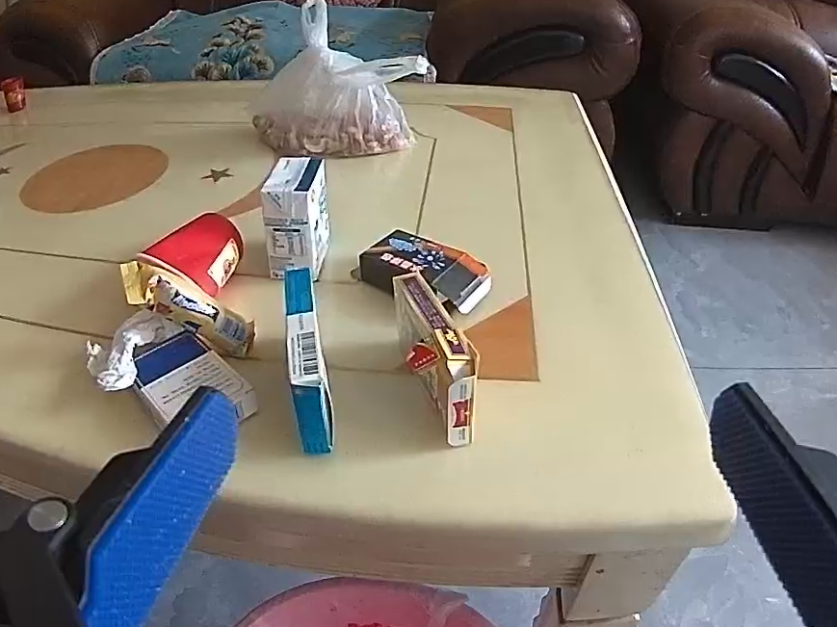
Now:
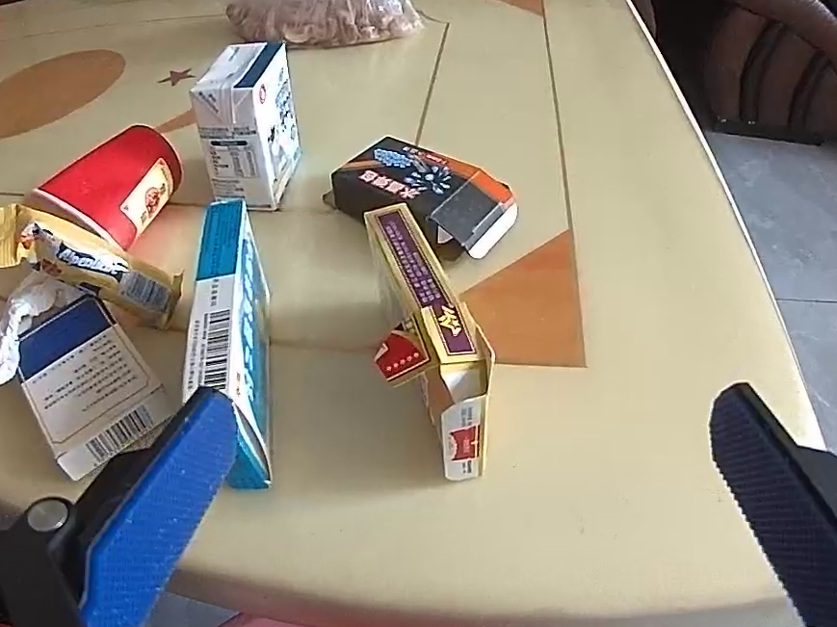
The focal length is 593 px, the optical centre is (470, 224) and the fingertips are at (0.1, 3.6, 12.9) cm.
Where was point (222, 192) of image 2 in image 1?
[277, 265]
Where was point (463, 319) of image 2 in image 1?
[460, 338]
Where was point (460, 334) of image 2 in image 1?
[459, 346]
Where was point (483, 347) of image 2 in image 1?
[473, 354]
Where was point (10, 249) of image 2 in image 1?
[139, 292]
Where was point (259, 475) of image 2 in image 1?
[327, 443]
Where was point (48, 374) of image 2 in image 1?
[162, 382]
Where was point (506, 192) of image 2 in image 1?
[483, 268]
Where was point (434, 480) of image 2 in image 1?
[439, 445]
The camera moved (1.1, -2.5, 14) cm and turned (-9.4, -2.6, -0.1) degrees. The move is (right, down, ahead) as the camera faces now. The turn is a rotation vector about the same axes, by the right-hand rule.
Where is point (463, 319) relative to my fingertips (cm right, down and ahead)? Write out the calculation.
Same point in image 1: (460, 338)
Lens distortion: small
Corrected for the turn = (460, 338) rotated by (9.4, 2.6, 0.1) degrees = (487, 239)
Parallax in y = 239 - 319 = -80 px
Pixels from centre = 239 - 224 = 15 px
Depth = (focal length × move down - pixels from centre × move ahead) / parallax = (593 × (-2.5) - 15 × 14) / (-80) = (-1482.5 - 210) / (-80) = -1692.5 / (-80) = 21.2 cm
Right of the camera = (x - centre x) × depth / focal length = (463 - 470) × 21.2 / 593 = -0.3 cm
Down from the camera = (y - centre y) × depth / focal length = (319 - 224) × 21.2 / 593 = 3.4 cm
Offset = (right, down, depth) - fingertips = (-0.3, 3.4, 21.2) - (0.1, 3.6, 12.9) = (-0.4, -0.2, 8.3) cm
Would closing now pinch that exact spot? no
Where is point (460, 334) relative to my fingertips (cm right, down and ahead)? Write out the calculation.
Same point in image 1: (459, 346)
Lens distortion: small
Corrected for the turn = (459, 346) rotated by (9.4, 2.6, 0.1) degrees = (486, 247)
Parallax in y = 247 - 334 = -87 px
Pixels from centre = 247 - 224 = 23 px
Depth = (focal length × move down - pixels from centre × move ahead) / parallax = (593 × (-2.5) - 23 × 14) / (-87) = (-1482.5 - 322) / (-87) = -1804.5 / (-87) = 20.7 cm
Right of the camera = (x - centre x) × depth / focal length = (460 - 470) × 20.7 / 593 = -0.3 cm
Down from the camera = (y - centre y) × depth / focal length = (334 - 224) × 20.7 / 593 = 3.8 cm
Offset = (right, down, depth) - fingertips = (-0.3, 3.8, 20.7) - (0.1, 3.6, 12.9) = (-0.4, 0.2, 7.8) cm
Would closing now pinch that exact spot? no
